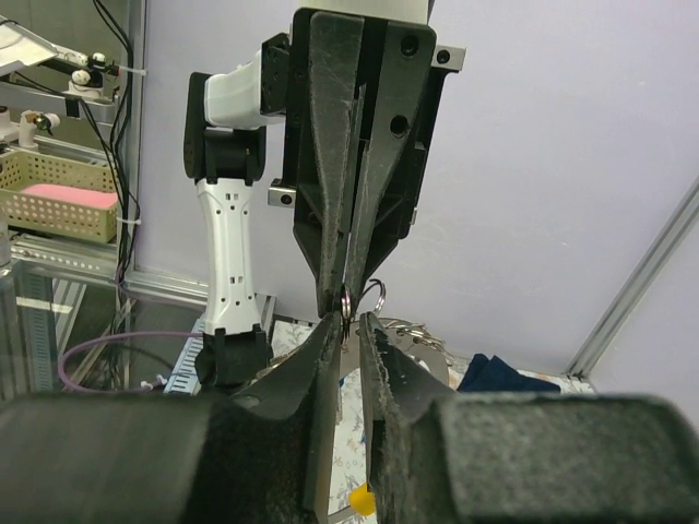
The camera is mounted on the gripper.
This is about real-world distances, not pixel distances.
* **Euclidean pixel (336, 300)–pixel (407, 251):** 70.3cm
* **camera range to pixel (552, 287):** 90.7cm
* **pixel (185, 226) distance from viewpoint:** 81.3cm
